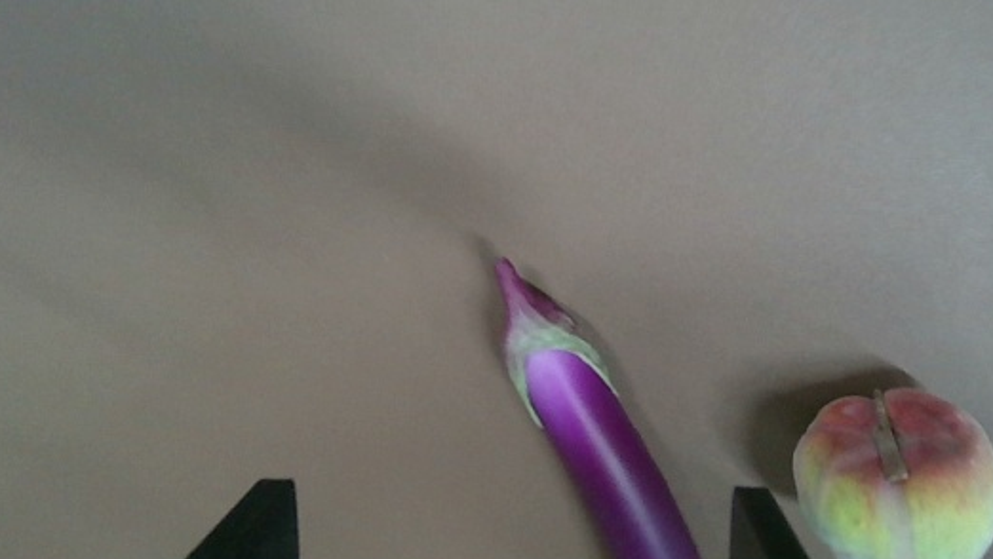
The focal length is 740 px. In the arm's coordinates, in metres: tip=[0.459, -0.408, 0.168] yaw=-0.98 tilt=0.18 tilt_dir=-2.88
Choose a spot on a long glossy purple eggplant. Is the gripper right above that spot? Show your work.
Long glossy purple eggplant: at (558, 373)
Spot straight below the gripper: (557, 307)
Gap right in the picture ≈ 0.002 m
Gap up in the picture ≈ -0.023 m
Picture right, in the arm's axes = (cos(yaw), sin(yaw)) = (cos(-0.98), sin(-0.98)) = (0.557, -0.830)
Picture up, in the arm's axes = (-sin(yaw), cos(yaw)) = (0.830, 0.557)
Move = gap right · picture right + gap up · picture up = 0.002 · (0.557, -0.830) + (-0.023) · (0.830, 0.557) = (-0.018, -0.014) m
Target = tip + move = (0.459, -0.408) + (-0.018, -0.014) = (0.441, -0.422) m
Distance to move = √((-0.018)² + (-0.014)²) = 0.023 m
Lined up (within 0.02 m)? 0.023 ≥ 0.02, so no
